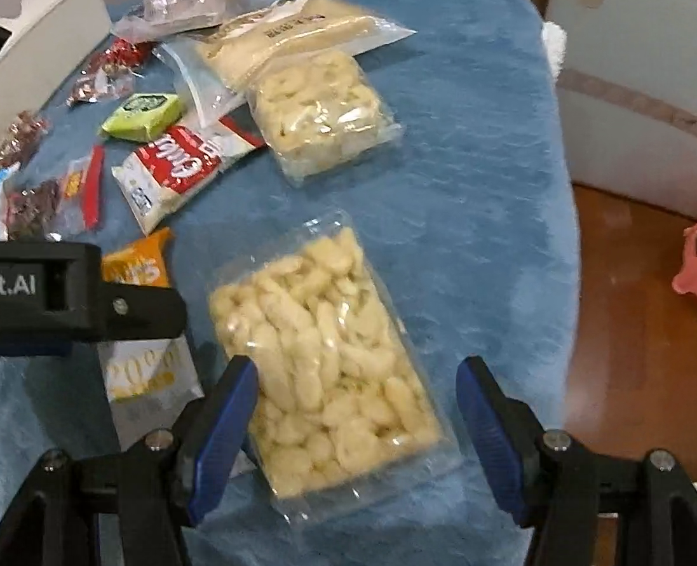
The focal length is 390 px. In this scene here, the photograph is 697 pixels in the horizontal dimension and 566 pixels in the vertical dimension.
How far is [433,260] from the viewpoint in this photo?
0.547ft

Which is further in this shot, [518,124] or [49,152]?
[49,152]

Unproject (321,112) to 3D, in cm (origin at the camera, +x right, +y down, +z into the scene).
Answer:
(-1.3, -8.1, 17.3)

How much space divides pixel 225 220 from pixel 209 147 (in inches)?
1.73

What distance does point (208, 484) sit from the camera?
71 mm

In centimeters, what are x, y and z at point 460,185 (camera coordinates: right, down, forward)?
(5.5, -4.7, 18.1)

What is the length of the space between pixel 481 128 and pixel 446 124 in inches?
0.80

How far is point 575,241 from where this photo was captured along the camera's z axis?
0.165m

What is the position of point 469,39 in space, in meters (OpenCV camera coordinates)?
(0.088, -0.175, 0.231)

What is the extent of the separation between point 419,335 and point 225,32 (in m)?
0.235

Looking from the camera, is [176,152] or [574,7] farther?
[574,7]

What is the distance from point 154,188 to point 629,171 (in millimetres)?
1097

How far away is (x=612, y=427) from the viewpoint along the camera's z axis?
70.8 cm

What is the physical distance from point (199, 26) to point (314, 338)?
0.800 feet

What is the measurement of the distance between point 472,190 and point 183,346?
5.85 inches

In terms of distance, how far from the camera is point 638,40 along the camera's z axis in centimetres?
49.3

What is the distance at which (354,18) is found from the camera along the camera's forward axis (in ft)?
0.664

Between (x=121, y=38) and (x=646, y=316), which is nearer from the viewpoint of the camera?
(x=121, y=38)

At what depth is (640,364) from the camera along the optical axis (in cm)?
75.2

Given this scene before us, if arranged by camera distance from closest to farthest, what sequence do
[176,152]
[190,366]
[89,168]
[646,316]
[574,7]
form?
[190,366]
[176,152]
[89,168]
[574,7]
[646,316]

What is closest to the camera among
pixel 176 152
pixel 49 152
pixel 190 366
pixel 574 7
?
pixel 190 366

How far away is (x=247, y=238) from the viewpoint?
18.1cm

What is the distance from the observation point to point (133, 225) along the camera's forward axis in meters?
0.193
